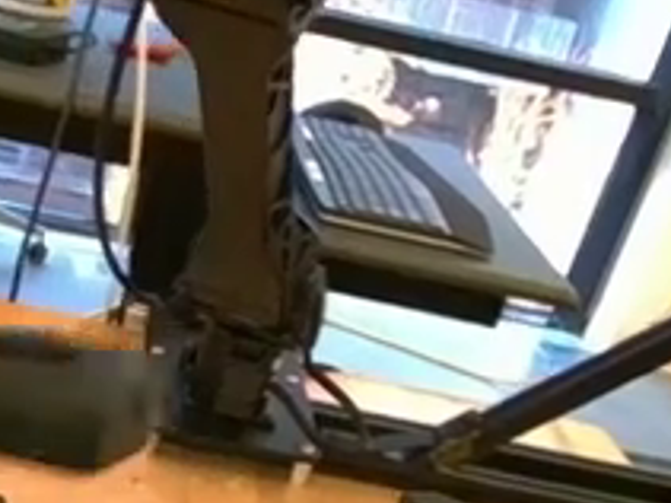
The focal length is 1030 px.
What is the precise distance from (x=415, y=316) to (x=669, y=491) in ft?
1.088

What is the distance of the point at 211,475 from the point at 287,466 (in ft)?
0.187

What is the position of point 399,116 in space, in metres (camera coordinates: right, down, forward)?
(0.186, -0.436, 3.557)

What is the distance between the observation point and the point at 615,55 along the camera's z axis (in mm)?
3549

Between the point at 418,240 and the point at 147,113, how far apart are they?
29.5cm

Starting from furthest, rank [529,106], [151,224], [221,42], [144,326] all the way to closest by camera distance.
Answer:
1. [529,106]
2. [151,224]
3. [144,326]
4. [221,42]

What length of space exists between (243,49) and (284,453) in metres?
0.308

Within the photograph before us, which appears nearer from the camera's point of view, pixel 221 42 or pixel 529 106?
pixel 221 42

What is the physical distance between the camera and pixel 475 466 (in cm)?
76.1

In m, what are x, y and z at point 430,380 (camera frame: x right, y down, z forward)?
(0.081, 0.118, 0.965)

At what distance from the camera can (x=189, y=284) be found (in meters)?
0.665

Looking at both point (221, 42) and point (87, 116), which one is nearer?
point (221, 42)

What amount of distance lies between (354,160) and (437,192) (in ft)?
0.342

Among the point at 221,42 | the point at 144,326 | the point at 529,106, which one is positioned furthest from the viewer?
the point at 529,106

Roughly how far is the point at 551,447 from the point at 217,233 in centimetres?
36.3

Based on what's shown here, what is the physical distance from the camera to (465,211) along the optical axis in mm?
1186

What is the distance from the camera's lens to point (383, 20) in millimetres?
3456

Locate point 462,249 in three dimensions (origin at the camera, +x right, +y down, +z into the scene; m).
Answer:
(0.118, 0.001, 1.069)

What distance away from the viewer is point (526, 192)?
3673mm

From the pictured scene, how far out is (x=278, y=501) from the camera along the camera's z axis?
673 millimetres

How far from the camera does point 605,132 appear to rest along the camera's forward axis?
11.879 feet

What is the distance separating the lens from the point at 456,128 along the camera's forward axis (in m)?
3.585
